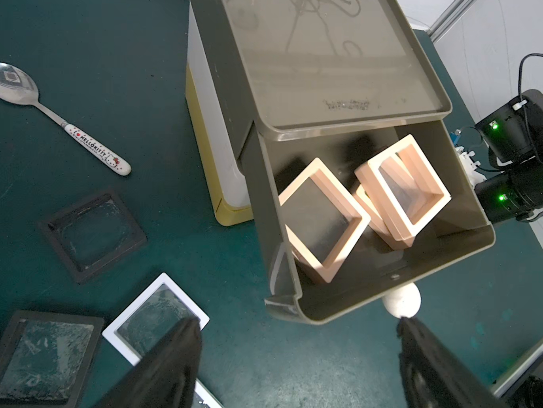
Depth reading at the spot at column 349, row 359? That's 0.344 m.
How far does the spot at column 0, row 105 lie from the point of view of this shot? The camera is 0.318 m from the spot at column 0, row 105.
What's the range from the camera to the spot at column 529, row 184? Approximately 0.280 m.
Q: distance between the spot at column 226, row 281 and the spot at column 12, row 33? 0.380 m or so.
